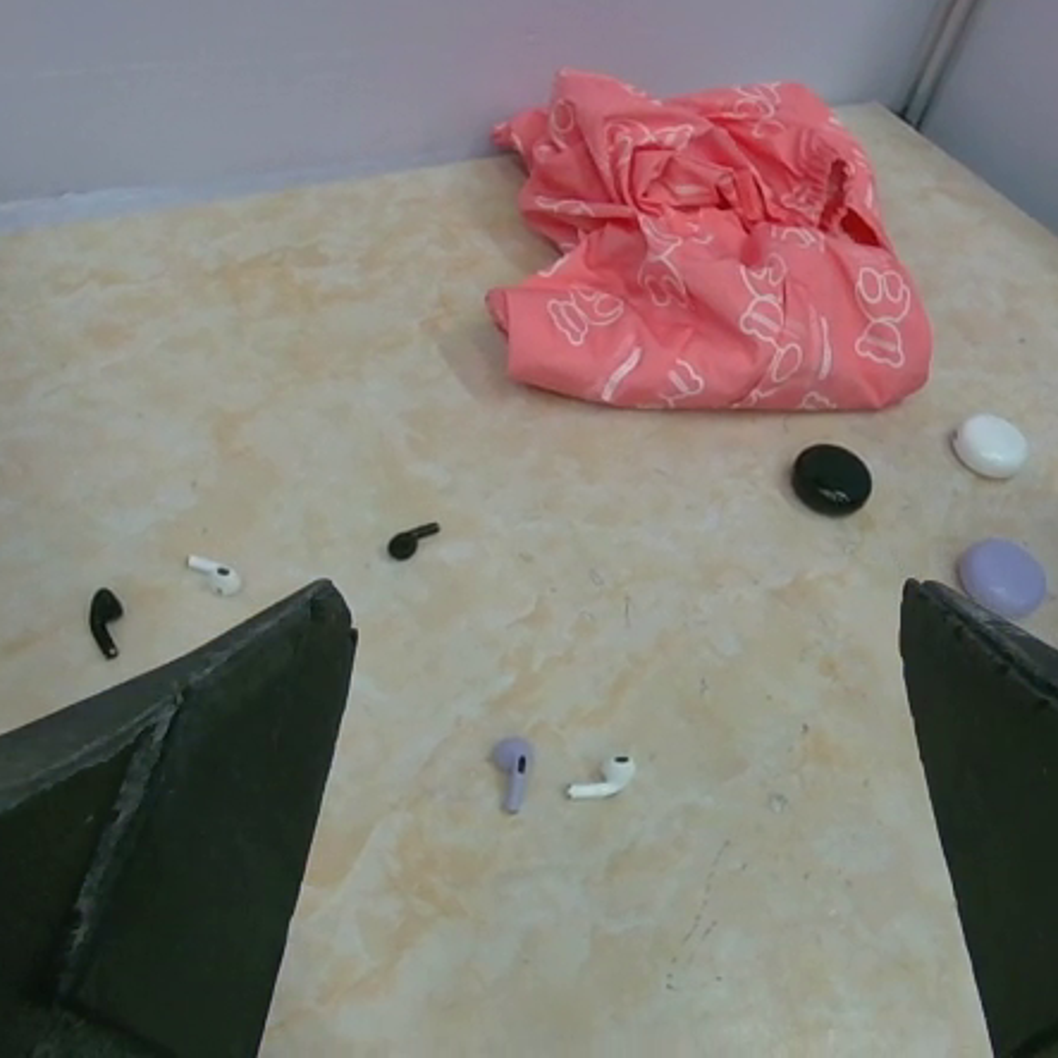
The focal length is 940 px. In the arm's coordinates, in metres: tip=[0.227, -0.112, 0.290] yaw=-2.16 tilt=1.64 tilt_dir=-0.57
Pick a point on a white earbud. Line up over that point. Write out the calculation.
White earbud: at (617, 770)
Going straight down, the gripper lands at: (516, 1045)
Error right in the image ~ 0.034 m
Error up in the image ~ 0.109 m
Image right, in the arm's axes = (cos(yaw), sin(yaw)) = (cos(-2.16), sin(-2.16)) = (-0.556, -0.831)
Image up, in the arm's axes = (-sin(yaw), cos(yaw)) = (0.831, -0.556)
Move = error right * image right + error up * image up = 0.034 * (-0.556, -0.831) + 0.109 * (0.831, -0.556) = (0.072, -0.089) m
Target = tip + move = (0.227, -0.112) + (0.072, -0.089) = (0.299, -0.201) m
Length of the move = sqrt(0.072**2 + (-0.089)**2) = 0.114 m
Lined up before the move (within 0.02 m)? 0.114 >= 0.02, so no
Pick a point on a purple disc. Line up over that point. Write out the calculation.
Purple disc: at (999, 574)
Going straight down, the gripper lands at: (516, 1045)
Error right in the image ~ 0.250 m
Error up in the image ~ 0.245 m
Image right, in the arm's axes = (cos(yaw), sin(yaw)) = (cos(-2.16), sin(-2.16)) = (-0.556, -0.831)
Image up, in the arm's axes = (-sin(yaw), cos(yaw)) = (0.831, -0.556)
Move = error right * image right + error up * image up = 0.250 * (-0.556, -0.831) + 0.245 * (0.831, -0.556) = (0.065, -0.344) m
Target = tip + move = (0.227, -0.112) + (0.065, -0.344) = (0.292, -0.456) m
Length of the move = sqrt(0.065**2 + (-0.344)**2) = 0.350 m
Lined up before the move (within 0.02 m)? 0.350 >= 0.02, so no
